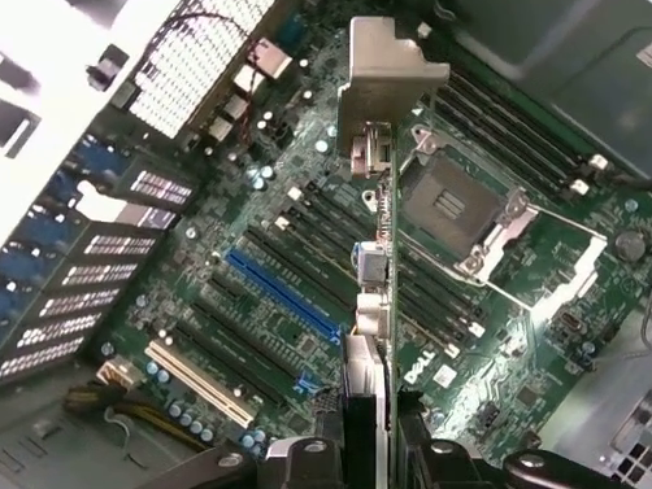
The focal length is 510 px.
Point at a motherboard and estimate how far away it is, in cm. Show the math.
Position in the image: (529, 258)
Edge pixels: (188, 146), (562, 399)
Apparent span = √((562 - 188)² + (399 - 146)²) = 452 px
Actual span ≈ 30.2 cm
Distance = focal length · actual span / apparent span = 510 · 30.2 / 452 = 34.1 cm
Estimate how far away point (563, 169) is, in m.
0.34
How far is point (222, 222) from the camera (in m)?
0.35
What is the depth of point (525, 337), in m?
0.35
